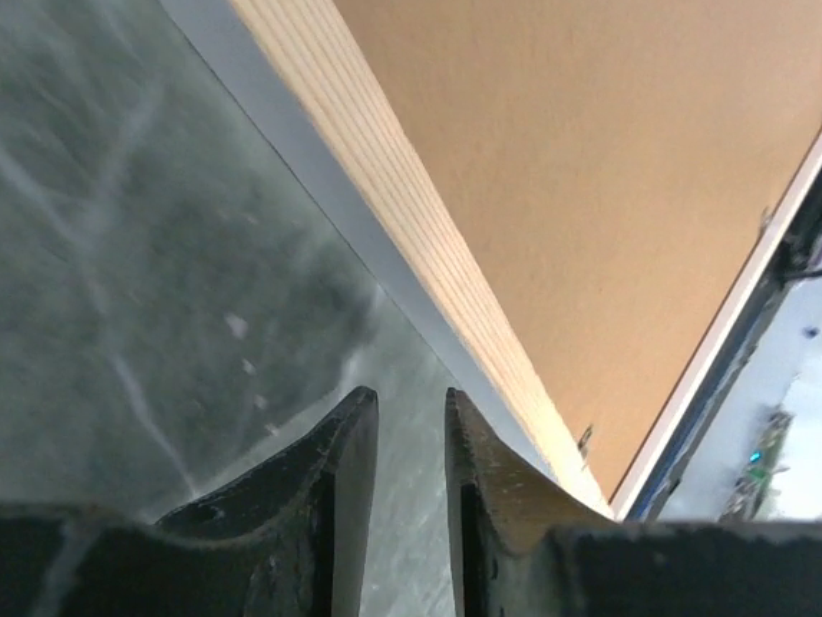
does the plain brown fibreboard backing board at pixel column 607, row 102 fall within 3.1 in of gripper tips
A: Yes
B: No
B: No
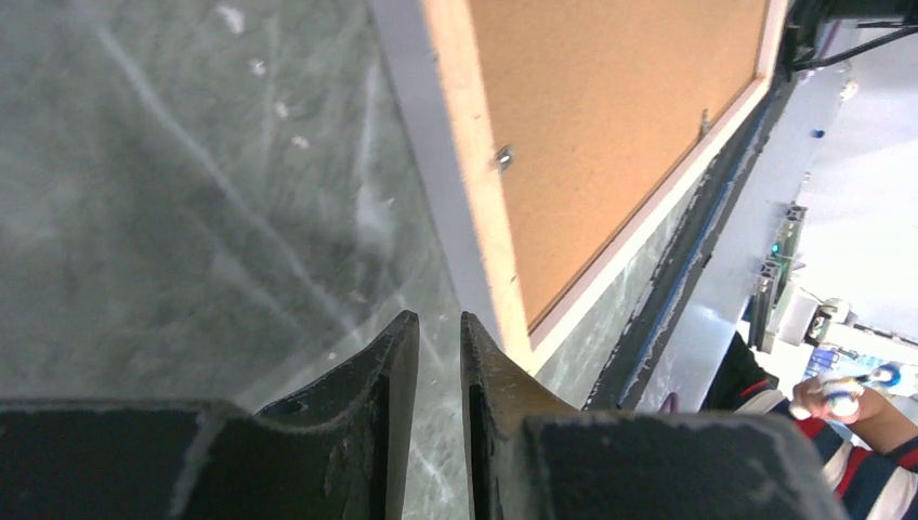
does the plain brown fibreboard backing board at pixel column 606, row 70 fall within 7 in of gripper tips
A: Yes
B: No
A: Yes
